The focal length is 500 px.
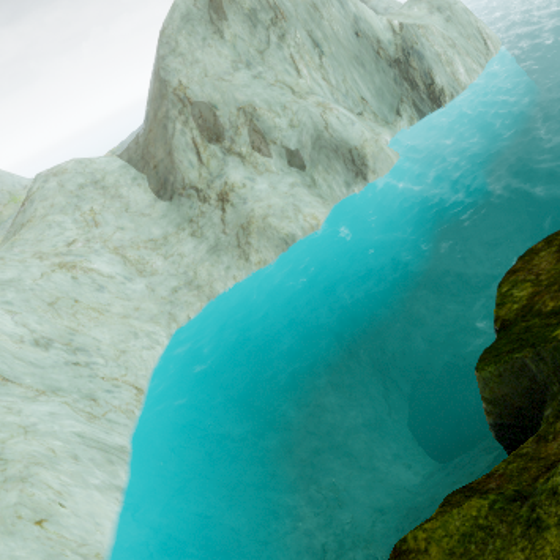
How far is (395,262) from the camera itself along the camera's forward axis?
24.4m

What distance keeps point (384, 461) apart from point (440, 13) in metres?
30.1

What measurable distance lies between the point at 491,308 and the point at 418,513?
1212cm

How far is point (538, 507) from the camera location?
2905mm

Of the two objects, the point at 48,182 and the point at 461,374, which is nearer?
the point at 461,374

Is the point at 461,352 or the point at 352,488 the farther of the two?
the point at 461,352

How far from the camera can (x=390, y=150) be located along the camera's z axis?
26611mm

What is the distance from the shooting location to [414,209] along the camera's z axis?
26.3 metres

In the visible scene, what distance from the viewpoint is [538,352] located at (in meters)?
4.61

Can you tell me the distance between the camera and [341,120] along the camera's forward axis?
2705 cm

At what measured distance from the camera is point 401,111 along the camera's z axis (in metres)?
30.7

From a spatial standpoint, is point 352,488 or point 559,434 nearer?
point 559,434

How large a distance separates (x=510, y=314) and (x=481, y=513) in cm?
370

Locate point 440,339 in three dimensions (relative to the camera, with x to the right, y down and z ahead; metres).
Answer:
(7.18, 2.57, 21.82)

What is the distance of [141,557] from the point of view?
46.6 ft

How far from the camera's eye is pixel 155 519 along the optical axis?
15297 mm

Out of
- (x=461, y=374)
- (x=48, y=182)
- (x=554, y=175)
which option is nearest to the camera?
(x=461, y=374)

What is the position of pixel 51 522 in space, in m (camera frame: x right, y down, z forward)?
(-5.51, 5.90, 13.63)

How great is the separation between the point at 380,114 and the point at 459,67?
668 centimetres

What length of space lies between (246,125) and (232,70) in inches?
158

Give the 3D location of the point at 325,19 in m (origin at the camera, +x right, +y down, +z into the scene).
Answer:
(2.88, -15.97, 29.62)

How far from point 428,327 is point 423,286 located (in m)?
2.60

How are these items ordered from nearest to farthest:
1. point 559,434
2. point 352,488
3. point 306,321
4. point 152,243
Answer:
point 559,434, point 352,488, point 306,321, point 152,243
